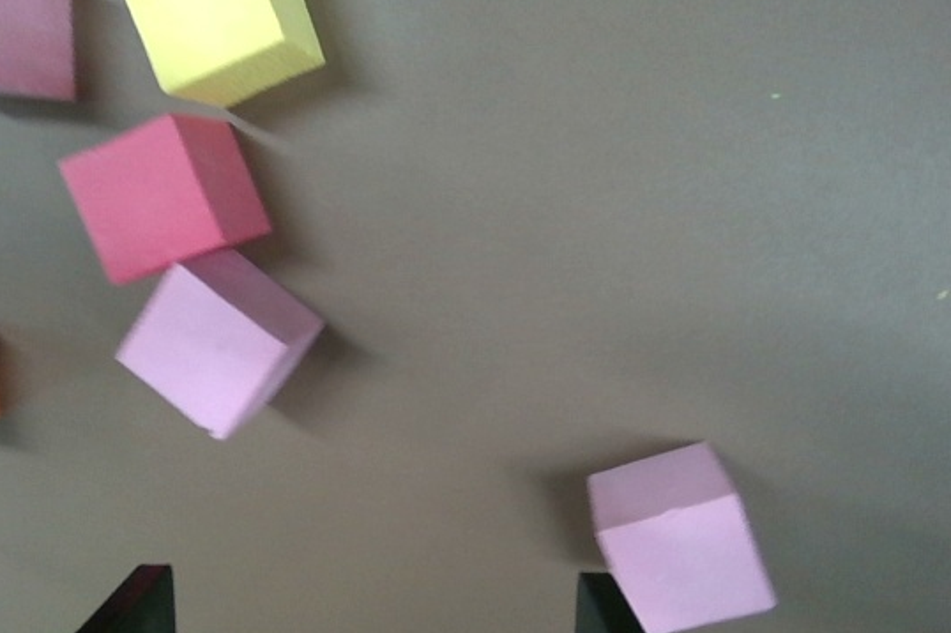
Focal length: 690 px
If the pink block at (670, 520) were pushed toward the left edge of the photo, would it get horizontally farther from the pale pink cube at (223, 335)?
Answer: no
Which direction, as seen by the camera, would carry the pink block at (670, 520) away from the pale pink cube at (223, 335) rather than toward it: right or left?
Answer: right
